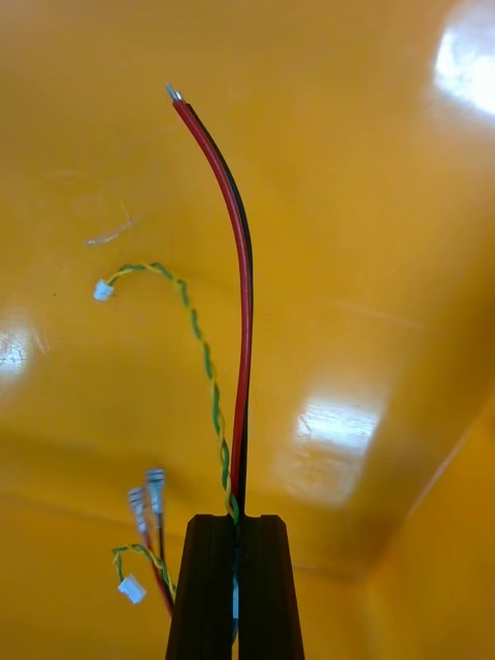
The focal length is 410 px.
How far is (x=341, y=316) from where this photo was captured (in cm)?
13.5

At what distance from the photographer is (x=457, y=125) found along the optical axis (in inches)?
4.24

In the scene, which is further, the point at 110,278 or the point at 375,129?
the point at 110,278

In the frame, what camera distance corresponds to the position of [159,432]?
161 millimetres

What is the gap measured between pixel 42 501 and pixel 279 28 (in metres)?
0.200

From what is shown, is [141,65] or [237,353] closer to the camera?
[141,65]

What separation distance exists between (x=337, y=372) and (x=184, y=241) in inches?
2.76

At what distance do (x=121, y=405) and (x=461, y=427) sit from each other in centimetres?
13.0

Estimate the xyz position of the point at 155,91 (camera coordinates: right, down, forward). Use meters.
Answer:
(-0.022, -0.063, 0.107)

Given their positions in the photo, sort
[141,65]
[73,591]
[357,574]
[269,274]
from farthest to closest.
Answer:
[357,574] > [73,591] > [269,274] > [141,65]

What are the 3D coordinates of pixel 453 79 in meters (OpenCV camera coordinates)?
(0.055, -0.064, 0.103)

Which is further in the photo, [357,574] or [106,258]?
[357,574]

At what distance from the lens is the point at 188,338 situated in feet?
0.464

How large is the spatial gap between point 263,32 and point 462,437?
0.151 metres

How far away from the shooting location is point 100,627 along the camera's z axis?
0.520 feet

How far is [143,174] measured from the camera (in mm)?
118

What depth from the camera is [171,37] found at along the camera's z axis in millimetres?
102

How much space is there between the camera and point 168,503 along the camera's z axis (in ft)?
0.591

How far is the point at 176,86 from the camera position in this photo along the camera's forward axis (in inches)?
4.20

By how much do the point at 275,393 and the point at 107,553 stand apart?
0.109 meters

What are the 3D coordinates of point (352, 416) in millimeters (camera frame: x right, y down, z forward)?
(43, 33, 154)

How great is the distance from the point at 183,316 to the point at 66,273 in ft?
0.132

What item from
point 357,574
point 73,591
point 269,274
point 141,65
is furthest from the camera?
point 357,574
